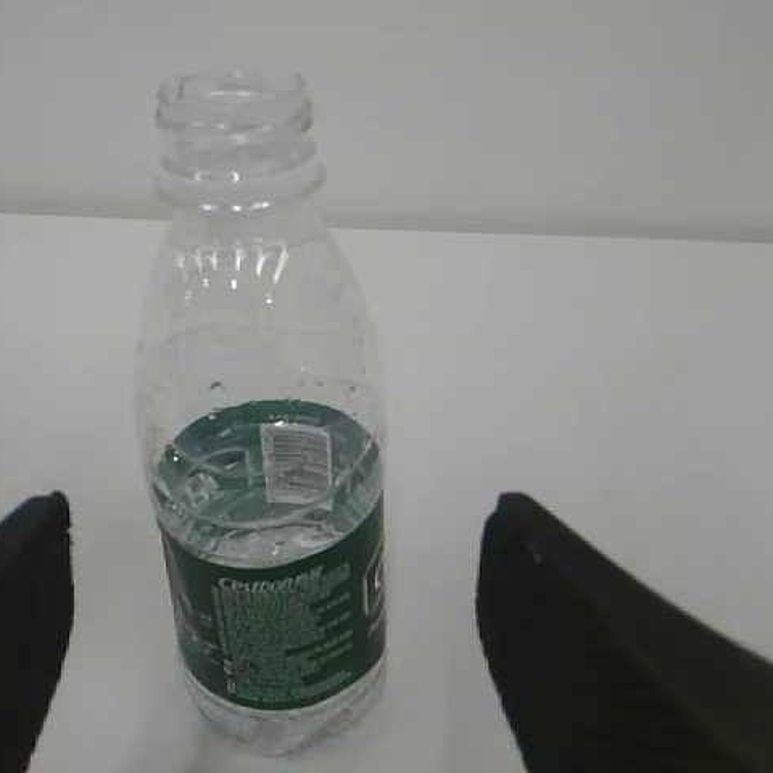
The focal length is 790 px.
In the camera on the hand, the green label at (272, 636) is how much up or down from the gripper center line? Down: 6.5 cm.
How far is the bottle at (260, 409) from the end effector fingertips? Roughly 6.1 cm.
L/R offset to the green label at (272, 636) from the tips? Right: 0.1 cm.
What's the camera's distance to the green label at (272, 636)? Roughly 18.9 cm.
